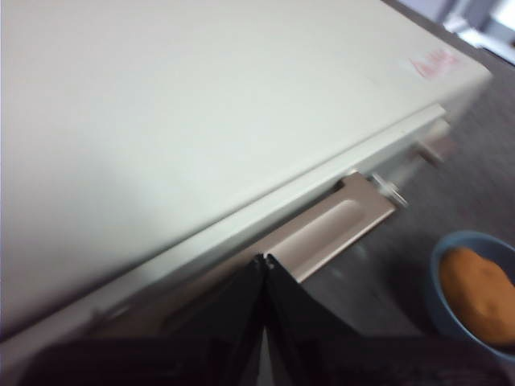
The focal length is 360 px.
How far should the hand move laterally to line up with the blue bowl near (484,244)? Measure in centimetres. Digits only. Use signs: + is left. -21.7
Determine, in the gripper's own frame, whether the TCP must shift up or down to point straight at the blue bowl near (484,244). down
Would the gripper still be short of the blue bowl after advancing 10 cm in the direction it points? Yes.
